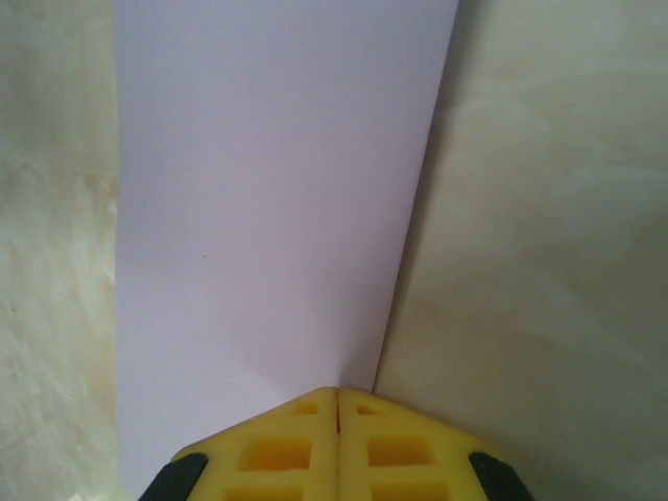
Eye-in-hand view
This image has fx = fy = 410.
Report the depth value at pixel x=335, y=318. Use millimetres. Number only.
91
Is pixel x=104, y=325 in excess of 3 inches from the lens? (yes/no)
Yes
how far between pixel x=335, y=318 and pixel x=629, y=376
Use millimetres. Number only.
54
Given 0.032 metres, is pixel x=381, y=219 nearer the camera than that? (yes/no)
No
